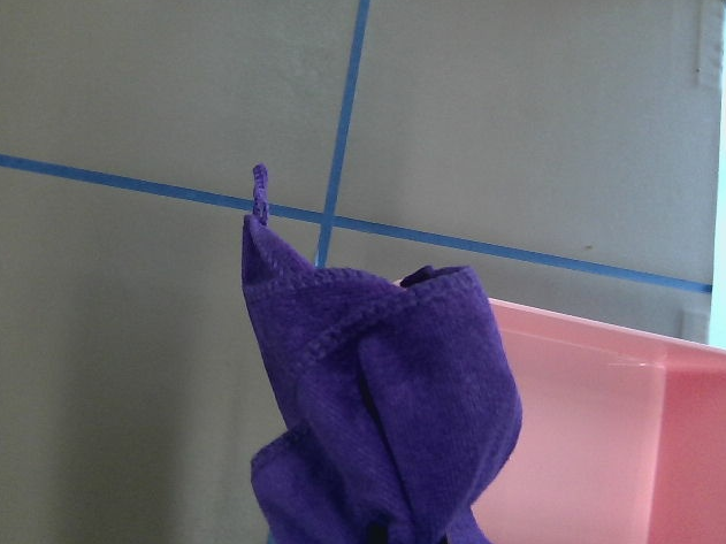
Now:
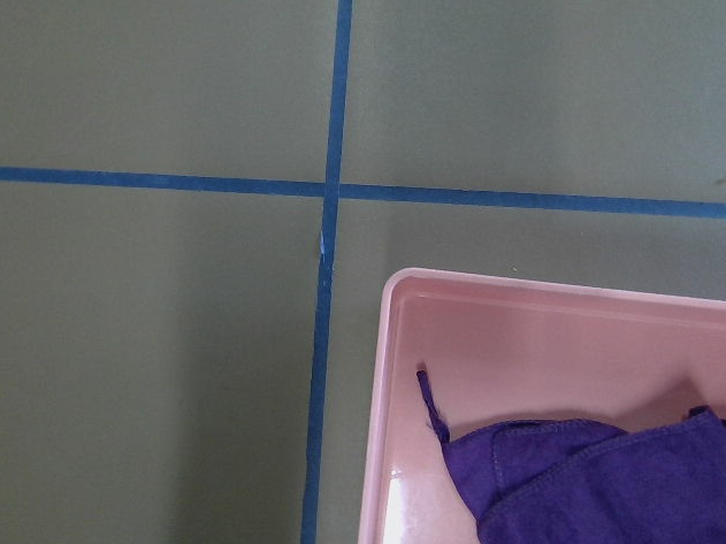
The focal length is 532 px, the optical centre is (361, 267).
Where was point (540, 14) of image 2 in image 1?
[484, 116]
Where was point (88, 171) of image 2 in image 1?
[128, 178]
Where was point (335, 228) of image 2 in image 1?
[327, 248]
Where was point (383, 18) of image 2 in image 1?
[377, 99]
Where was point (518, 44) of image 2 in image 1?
[468, 134]
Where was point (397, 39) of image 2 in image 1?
[385, 116]
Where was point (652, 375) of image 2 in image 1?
[539, 375]
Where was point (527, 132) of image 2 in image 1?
[470, 197]
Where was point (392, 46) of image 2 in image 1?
[382, 120]
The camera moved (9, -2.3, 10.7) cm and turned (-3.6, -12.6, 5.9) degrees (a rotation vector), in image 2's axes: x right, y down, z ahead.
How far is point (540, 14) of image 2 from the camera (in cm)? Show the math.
Same point in image 1: (484, 116)
Lens distortion: small
Corrected for the turn = (484, 116) rotated by (3.6, 12.6, -5.9) degrees = (600, 46)
Disparity in x = 600 - 540 = 60 px
Pixels from centre = 600 - 361 = 239 px
Depth = (focal length × move right - pixels from centre × move ahead) / disparity = (532 × 9 - 239 × 10.7) / 60 = (4788 - 2557.3) / 60 = 2230.7 / 60 = 37.2 cm
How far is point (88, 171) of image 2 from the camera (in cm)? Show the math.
Same point in image 1: (128, 178)
Lens distortion: small
Corrected for the turn = (128, 178) rotated by (3.6, 12.6, -5.9) degrees = (246, 168)
Disparity in x = 246 - 88 = 158 px
Pixels from centre = 246 - 361 = -115 px
Depth = (focal length × move right - pixels from centre × move ahead) / disparity = (532 × 9 - (-115) × 10.7) / 158 = (4788 - (-1230.5)) / 158 = 6018.5 / 158 = 38.1 cm
